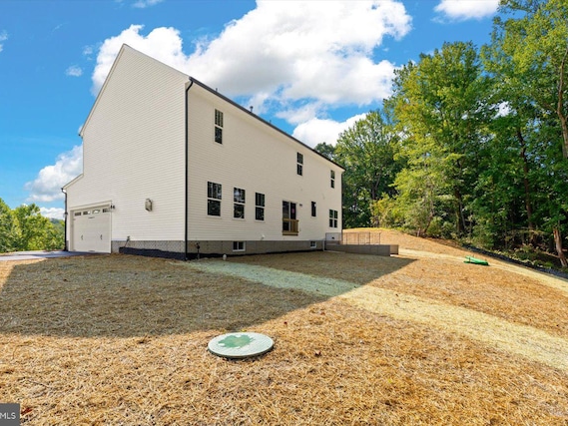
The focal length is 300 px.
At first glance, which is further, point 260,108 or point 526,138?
point 526,138

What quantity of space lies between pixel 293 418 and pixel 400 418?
2.63 feet

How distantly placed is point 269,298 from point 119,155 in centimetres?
1107

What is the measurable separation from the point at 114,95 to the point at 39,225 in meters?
42.3

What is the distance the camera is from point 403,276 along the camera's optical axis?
9.41 metres

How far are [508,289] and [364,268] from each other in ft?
12.8

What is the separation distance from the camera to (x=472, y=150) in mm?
25527

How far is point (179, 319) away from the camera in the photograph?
429 cm

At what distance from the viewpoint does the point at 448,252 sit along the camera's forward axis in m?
19.5

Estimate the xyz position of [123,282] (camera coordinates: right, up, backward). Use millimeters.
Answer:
(-3589, -1556, -6631)

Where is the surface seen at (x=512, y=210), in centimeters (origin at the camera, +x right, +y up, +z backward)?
(1845, 25, -2556)

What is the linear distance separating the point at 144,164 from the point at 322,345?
10998mm

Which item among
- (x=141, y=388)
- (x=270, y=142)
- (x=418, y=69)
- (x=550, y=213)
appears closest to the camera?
(x=141, y=388)

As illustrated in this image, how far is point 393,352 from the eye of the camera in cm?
351

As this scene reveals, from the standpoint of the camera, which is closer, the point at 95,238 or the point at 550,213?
the point at 95,238

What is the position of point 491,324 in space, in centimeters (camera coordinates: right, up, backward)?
(338, -183, -514)

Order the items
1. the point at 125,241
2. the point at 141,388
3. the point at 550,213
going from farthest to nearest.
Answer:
the point at 550,213 → the point at 125,241 → the point at 141,388

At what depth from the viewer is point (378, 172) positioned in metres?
42.9

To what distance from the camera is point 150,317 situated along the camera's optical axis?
433cm

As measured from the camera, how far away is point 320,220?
20.0 m

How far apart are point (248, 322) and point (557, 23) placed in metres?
23.4

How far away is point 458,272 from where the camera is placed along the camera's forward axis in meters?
11.0

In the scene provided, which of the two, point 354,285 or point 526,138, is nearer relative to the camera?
point 354,285
